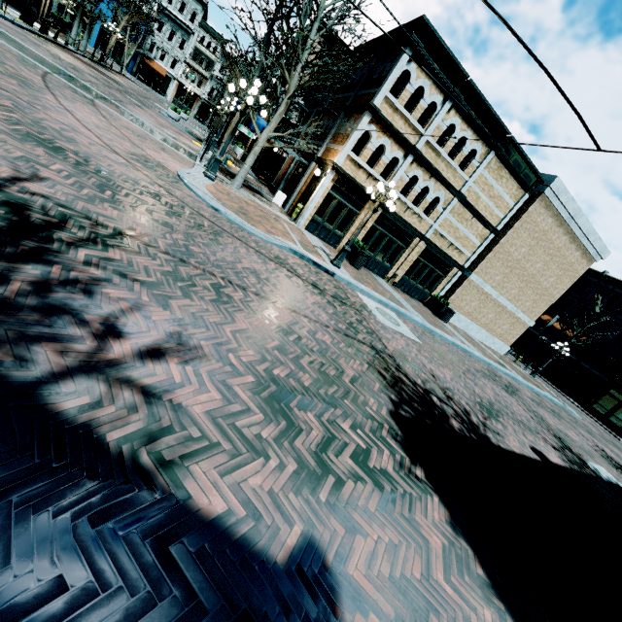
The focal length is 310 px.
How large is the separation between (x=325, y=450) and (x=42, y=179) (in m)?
5.28

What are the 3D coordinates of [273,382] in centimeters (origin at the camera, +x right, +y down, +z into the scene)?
(-44, 83, 363)

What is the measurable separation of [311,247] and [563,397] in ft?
98.1

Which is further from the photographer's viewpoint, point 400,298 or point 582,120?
point 400,298

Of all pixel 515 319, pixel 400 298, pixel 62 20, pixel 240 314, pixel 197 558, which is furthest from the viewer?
pixel 62 20

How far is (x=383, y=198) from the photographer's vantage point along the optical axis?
1131 cm

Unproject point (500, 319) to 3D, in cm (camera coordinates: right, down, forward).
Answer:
(1446, 63, 2380)

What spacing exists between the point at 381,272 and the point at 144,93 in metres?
31.2

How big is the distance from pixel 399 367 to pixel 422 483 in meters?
3.37

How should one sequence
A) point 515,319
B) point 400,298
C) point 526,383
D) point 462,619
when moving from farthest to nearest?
point 515,319
point 526,383
point 400,298
point 462,619

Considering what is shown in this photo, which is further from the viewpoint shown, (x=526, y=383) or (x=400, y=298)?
(x=526, y=383)

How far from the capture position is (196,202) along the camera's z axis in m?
8.41

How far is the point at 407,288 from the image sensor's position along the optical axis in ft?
65.7

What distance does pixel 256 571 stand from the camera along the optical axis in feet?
6.23

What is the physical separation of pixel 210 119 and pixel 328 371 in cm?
5736

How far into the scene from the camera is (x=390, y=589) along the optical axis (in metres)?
2.33

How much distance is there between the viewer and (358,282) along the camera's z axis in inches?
486

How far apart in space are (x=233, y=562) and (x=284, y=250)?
8.68 meters

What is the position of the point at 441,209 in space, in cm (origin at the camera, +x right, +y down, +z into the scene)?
(736, -572, 1752)

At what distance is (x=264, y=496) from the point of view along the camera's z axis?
2352 mm

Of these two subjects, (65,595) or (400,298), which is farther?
(400,298)

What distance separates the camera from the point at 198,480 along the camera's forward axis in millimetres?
2152

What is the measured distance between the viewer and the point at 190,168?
38.7ft
